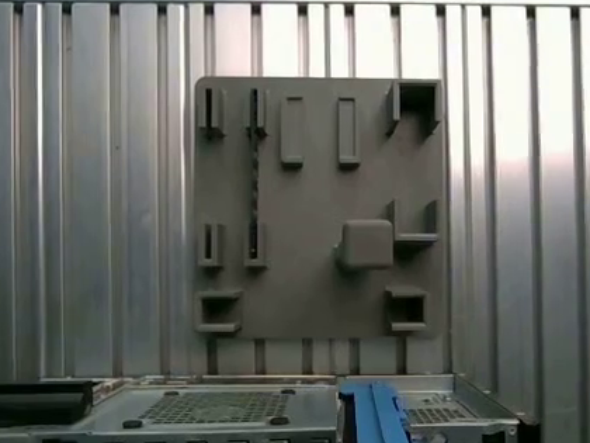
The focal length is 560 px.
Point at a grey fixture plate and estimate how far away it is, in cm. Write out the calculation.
Position in the image: (339, 170)
Edge pixels: (320, 79), (320, 336)
Span in the image = 336 - 79 = 257 px
Actual span ≈ 21.2 cm
Distance from the camera = focal length * actual span / span in the image = 560 * 21.2 / 257 = 46.2 cm
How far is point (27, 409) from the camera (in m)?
0.311
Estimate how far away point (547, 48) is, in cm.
47.9
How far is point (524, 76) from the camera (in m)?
0.478
